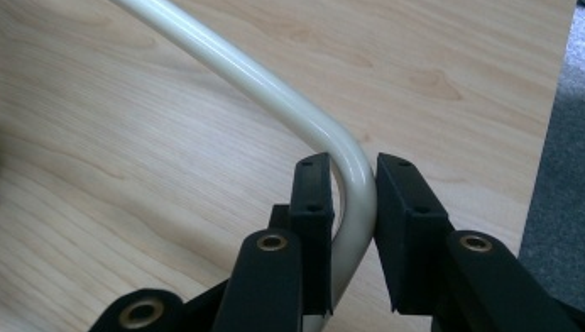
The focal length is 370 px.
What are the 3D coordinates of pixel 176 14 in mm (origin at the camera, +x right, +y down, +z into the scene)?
(-34, -44, 109)

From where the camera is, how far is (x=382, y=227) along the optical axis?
9.0 centimetres

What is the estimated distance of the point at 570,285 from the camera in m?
0.78

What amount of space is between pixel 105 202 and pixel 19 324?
0.07m

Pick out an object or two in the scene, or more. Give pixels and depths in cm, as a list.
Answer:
- tube [355, 187]: 9.5 cm

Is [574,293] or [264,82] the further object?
[574,293]

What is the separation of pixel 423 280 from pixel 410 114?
0.613 ft

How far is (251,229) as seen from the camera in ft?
0.69

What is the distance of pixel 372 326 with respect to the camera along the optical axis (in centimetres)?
18.7

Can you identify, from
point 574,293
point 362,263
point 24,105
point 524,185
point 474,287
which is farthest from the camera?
point 574,293

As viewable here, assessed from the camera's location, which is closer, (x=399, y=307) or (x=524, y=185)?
(x=399, y=307)

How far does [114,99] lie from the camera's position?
0.25 m

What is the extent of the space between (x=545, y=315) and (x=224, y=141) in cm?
20.5

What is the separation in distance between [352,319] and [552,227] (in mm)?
879

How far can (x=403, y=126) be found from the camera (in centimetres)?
24.2

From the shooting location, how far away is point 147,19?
113 millimetres

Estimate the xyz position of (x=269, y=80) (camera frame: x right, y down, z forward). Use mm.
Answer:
(-6, -23, 101)

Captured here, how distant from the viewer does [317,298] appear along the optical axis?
78 millimetres
